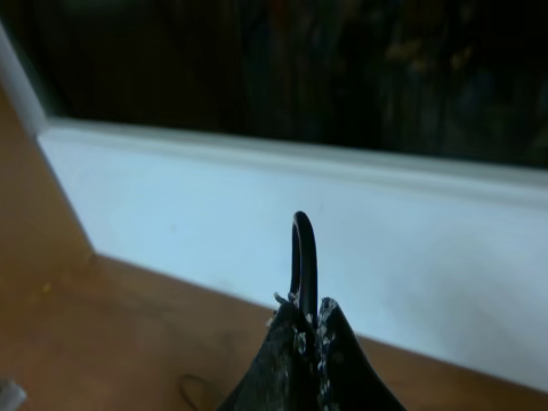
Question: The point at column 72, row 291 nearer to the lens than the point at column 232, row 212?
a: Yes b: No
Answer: b

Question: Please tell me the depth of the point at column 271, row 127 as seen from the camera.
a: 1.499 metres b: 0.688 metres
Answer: b

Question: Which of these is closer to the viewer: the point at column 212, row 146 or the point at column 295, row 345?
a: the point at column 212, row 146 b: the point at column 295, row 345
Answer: b

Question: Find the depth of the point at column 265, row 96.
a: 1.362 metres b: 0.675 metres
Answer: b

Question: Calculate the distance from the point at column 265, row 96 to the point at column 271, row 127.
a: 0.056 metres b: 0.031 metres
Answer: a

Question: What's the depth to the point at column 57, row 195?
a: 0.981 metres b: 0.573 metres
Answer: a

